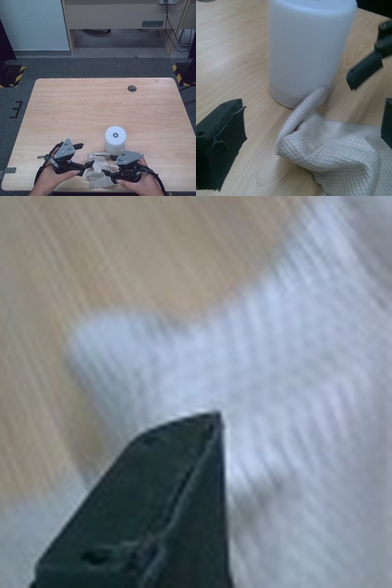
Distance of the surface at (98, 430) from the lens?
A) 30.0 centimeters B) 12.2 centimeters C) 19.1 centimeters D) 7.8 centimeters
=> C
depth from camera for the surface at (114, 260)
A) 8.1 centimeters B) 13.5 centimeters C) 37.6 centimeters D) 22.5 centimeters
=> D
In this picture, how far from the camera is the surface at (79, 457)?
A) 35.8 centimeters B) 10.0 centimeters C) 18.9 centimeters
=> C
